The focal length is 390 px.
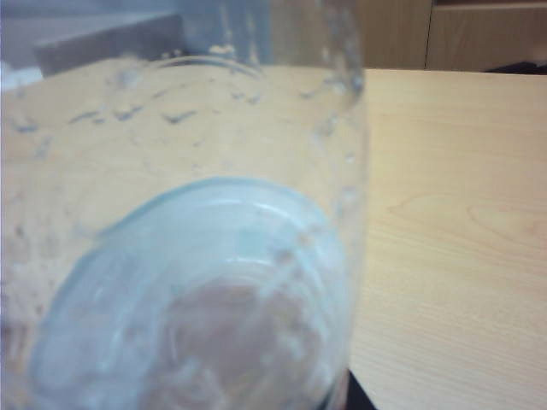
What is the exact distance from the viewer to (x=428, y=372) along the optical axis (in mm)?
192

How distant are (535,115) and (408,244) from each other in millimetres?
298

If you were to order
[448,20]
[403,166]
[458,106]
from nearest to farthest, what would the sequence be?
1. [403,166]
2. [458,106]
3. [448,20]

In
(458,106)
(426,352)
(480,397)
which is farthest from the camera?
(458,106)

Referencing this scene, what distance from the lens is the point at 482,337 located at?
20.7 centimetres

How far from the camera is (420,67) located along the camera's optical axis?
1228 mm

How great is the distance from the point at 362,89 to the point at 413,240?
33.4cm

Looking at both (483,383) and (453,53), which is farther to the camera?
(453,53)

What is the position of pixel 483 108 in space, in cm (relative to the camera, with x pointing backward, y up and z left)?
(-48.0, 11.8, -25.2)

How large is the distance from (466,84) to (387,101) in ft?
0.42

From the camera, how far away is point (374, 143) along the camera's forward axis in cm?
41.7

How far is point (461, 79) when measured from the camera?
583mm

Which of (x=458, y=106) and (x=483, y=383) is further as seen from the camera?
(x=458, y=106)

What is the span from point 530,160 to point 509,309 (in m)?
0.20

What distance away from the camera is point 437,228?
28.8 centimetres

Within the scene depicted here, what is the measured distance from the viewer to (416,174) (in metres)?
0.36

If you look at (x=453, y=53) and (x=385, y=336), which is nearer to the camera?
(x=385, y=336)

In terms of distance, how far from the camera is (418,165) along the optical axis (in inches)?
14.57

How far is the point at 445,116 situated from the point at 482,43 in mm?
841

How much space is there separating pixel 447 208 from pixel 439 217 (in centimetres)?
1.4

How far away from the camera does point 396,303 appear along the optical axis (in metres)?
0.23

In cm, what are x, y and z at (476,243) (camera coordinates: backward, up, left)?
(-27.0, -2.8, -13.7)

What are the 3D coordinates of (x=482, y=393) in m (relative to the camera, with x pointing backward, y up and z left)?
(-0.182, -0.089, -0.095)
